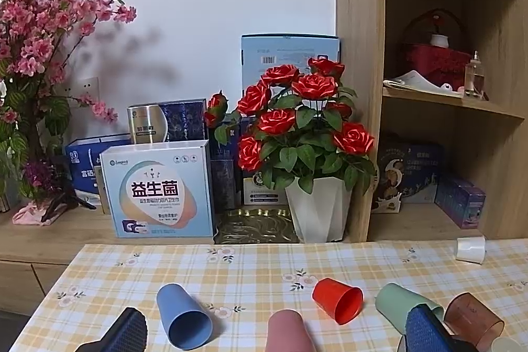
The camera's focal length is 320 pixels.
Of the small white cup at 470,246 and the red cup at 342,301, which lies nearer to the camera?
The red cup.
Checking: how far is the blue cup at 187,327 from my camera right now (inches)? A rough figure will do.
Roughly 19 inches.
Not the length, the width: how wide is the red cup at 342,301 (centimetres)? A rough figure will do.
Roughly 5 centimetres.
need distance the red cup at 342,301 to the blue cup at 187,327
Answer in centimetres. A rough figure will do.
Roughly 26 centimetres.
